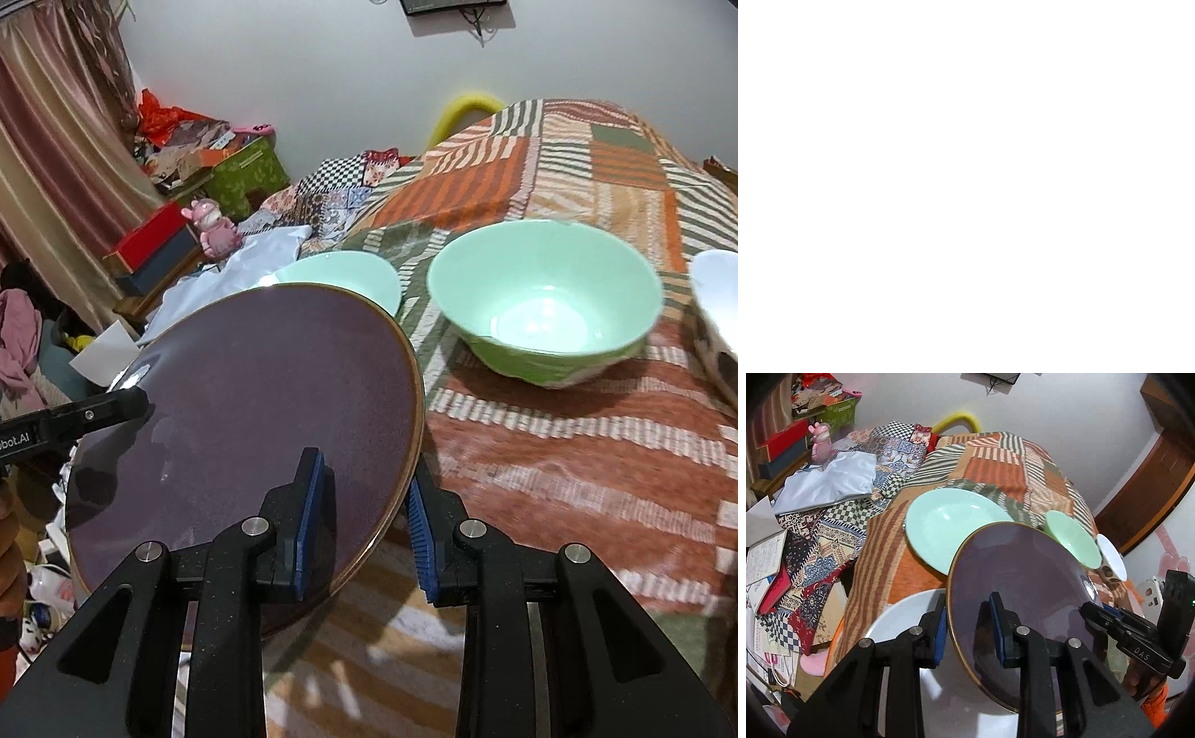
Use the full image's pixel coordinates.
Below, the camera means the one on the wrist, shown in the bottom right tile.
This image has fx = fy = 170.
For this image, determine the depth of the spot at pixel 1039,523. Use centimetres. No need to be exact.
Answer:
roughly 35cm
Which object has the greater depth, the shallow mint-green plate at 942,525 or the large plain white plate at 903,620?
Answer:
the shallow mint-green plate
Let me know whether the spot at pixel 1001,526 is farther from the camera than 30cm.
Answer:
nope
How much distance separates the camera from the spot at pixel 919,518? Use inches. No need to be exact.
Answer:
roughly 9in
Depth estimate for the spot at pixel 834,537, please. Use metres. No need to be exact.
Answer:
roughly 0.36m
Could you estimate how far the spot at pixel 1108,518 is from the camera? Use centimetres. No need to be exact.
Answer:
roughly 178cm
